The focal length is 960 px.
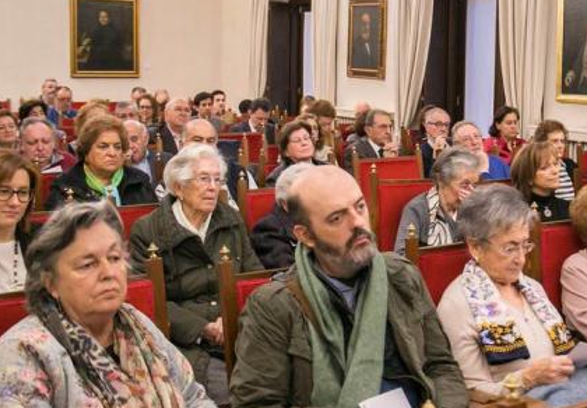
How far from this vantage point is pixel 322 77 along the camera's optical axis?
13.7 meters

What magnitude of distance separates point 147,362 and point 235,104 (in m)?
14.4

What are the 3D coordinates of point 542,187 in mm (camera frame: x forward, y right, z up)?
(4951, 1301, 84)

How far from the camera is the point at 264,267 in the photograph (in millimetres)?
4421

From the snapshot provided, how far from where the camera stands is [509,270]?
10.7 ft

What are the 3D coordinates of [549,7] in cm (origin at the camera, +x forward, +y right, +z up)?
(974, 263, 201)

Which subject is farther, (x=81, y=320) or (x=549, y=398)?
(x=549, y=398)

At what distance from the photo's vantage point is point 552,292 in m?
3.84

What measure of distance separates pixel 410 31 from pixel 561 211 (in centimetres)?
697

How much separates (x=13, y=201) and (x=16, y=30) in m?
12.5

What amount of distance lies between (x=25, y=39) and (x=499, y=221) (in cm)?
1338

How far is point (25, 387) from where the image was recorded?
7.16 feet

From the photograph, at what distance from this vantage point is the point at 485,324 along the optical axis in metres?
3.07

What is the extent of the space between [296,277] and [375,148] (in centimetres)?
588

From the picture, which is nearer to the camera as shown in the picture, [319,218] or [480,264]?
[319,218]

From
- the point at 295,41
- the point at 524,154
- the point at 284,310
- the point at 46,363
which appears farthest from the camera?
the point at 295,41

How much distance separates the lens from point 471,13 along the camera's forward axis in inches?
455

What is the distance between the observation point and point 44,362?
224 cm

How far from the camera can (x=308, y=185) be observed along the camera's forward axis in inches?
108

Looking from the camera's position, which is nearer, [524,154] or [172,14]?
[524,154]

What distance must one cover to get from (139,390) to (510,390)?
1.01 metres

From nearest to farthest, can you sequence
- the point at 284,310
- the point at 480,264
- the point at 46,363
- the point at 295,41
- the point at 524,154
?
the point at 46,363 < the point at 284,310 < the point at 480,264 < the point at 524,154 < the point at 295,41

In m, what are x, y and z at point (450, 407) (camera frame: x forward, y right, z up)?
(2.70, 0.45, -0.58)
